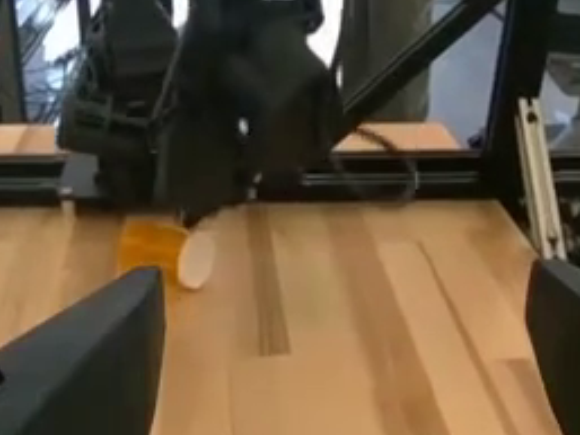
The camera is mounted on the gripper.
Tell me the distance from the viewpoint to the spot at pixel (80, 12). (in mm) 2978
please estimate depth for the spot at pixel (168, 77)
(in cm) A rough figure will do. 50
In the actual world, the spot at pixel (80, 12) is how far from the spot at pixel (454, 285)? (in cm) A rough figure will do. 274
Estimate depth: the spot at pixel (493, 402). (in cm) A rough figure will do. 49
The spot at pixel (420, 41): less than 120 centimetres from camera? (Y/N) Y.
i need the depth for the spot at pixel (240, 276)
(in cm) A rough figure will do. 60
